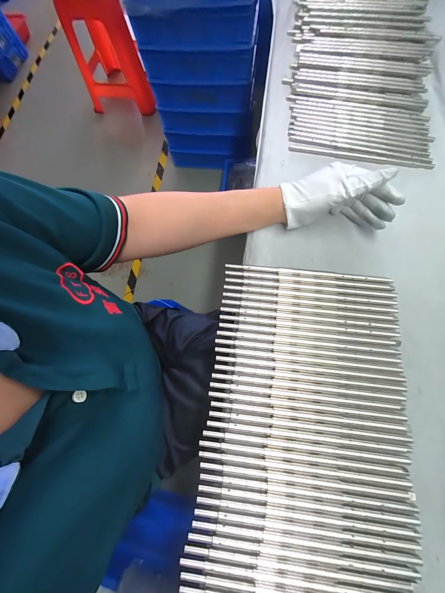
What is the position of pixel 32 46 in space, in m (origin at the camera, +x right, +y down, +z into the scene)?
(-1.325, -1.745, 1.710)

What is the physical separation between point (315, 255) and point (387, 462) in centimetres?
24.2

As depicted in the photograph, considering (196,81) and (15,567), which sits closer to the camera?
(15,567)

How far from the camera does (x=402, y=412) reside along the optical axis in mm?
265

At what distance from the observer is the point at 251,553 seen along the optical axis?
0.231 metres

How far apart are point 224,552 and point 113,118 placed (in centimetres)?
203.4

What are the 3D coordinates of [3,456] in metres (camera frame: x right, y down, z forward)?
(-0.116, 0.085, 0.130)

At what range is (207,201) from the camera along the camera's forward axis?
317mm

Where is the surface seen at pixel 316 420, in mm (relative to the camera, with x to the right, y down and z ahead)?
(102, 134, 265)

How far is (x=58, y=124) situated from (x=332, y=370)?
88.32 inches

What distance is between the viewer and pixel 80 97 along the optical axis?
185.1 cm

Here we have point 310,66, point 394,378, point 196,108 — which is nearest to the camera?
point 394,378

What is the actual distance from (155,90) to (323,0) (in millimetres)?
759

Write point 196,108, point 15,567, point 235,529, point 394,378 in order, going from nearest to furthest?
point 15,567 → point 235,529 → point 394,378 → point 196,108

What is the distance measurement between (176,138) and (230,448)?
131.6 cm

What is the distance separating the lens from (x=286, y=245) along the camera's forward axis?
13.18 inches

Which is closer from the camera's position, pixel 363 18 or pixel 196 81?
pixel 363 18

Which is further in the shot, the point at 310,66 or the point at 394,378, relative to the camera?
the point at 310,66

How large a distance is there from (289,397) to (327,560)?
142mm

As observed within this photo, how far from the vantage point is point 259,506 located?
24.3 cm

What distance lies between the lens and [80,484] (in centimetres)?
17.5

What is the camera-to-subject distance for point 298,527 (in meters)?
0.235

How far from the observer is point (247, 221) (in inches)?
12.62
